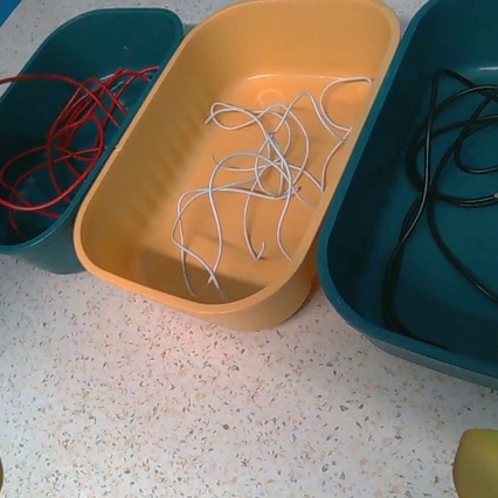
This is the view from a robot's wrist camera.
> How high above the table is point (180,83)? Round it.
5cm
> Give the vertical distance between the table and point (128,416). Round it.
0cm
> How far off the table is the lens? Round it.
27cm
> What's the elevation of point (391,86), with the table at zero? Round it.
7cm
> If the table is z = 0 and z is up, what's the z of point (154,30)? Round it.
5cm
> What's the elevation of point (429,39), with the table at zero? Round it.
5cm
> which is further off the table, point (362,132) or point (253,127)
point (362,132)
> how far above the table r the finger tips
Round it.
18cm
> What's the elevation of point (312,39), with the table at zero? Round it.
4cm
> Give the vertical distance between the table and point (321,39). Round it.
4cm
